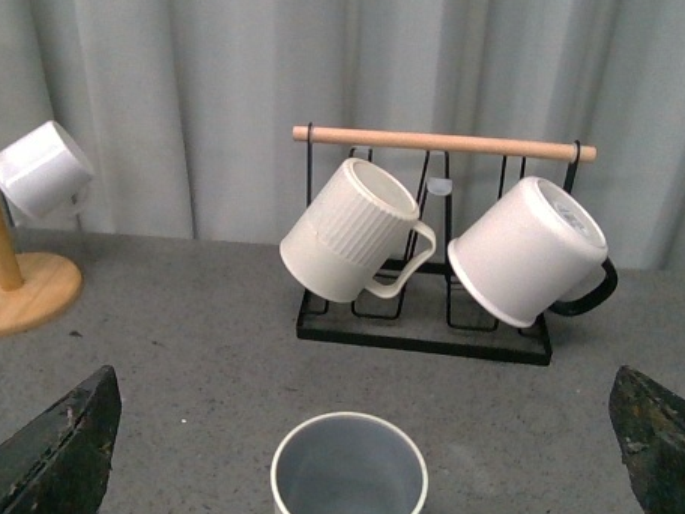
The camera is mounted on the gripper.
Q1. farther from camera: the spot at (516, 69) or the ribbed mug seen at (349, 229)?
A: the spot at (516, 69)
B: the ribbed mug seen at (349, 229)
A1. A

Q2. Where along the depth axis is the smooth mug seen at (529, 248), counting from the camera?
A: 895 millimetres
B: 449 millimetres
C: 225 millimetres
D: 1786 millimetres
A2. B

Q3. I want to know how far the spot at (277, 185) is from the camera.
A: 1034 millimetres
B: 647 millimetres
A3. B

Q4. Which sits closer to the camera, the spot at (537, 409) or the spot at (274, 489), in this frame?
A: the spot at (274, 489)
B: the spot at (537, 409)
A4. A

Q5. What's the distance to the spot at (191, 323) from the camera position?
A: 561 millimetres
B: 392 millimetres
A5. A

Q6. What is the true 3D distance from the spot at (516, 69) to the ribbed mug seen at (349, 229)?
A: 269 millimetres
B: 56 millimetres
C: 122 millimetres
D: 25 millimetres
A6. A

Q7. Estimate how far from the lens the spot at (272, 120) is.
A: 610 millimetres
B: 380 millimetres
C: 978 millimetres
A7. A

